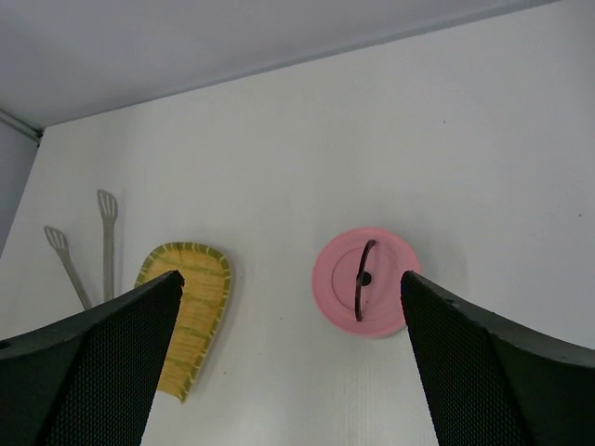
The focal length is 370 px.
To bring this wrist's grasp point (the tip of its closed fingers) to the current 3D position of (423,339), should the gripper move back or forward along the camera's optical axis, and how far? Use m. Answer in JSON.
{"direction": "back", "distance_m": 0.025}

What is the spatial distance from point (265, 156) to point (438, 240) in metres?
0.30

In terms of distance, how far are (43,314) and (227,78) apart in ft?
1.83

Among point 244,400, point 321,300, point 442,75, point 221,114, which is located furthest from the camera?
point 221,114

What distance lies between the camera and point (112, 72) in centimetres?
71.8

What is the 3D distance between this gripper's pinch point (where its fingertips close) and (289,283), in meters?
0.36

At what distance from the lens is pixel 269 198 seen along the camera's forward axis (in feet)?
1.88

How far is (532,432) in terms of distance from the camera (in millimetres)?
68

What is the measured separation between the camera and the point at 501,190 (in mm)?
454

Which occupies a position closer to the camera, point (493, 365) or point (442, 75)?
point (493, 365)

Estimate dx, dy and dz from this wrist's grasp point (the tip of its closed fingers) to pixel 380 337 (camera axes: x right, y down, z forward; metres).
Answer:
(0.105, 0.115, 0.292)

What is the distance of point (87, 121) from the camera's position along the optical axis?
0.82 m

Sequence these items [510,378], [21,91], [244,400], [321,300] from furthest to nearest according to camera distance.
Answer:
[21,91] > [244,400] > [321,300] > [510,378]

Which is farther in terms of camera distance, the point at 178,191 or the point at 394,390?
the point at 178,191

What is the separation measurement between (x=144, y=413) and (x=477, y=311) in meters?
0.11

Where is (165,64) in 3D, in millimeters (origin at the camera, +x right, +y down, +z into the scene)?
(-255, -312, 697)

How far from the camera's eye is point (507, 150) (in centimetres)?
47.0

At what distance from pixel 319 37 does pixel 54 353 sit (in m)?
0.66

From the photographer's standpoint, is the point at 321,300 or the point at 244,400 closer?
the point at 321,300

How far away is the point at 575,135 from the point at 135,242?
0.67 m

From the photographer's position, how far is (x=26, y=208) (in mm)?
783

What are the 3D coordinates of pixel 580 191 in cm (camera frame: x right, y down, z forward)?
(33.3, -4.0, 42.3)

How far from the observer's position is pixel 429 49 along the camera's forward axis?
22.46 inches

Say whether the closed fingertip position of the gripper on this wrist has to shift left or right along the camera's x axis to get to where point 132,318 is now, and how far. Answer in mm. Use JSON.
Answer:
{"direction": "left", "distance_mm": 44}

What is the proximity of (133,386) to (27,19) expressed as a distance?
0.77 m

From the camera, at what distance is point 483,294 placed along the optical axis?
420 millimetres

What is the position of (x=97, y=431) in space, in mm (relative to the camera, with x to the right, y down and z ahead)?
(-49, 50, 87)
